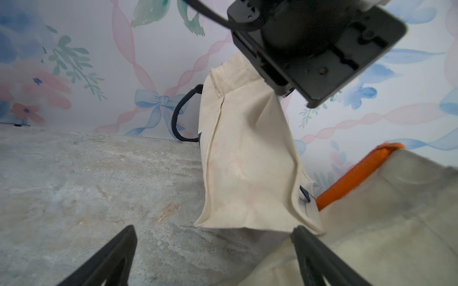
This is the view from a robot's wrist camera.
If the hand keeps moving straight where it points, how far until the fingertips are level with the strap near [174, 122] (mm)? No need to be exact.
333 mm.

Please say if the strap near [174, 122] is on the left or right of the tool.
Left.

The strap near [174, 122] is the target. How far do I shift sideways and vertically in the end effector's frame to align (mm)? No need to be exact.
124 mm left and 55 mm down.

